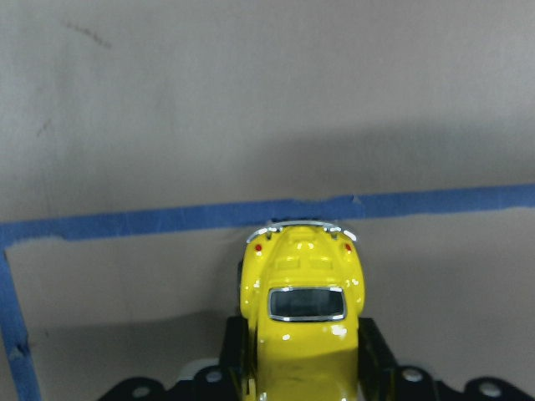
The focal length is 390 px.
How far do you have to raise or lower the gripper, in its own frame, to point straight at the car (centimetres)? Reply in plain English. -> To bring the jaws onto the car vertically in the wrist view, the gripper should travel 3.4 cm up.
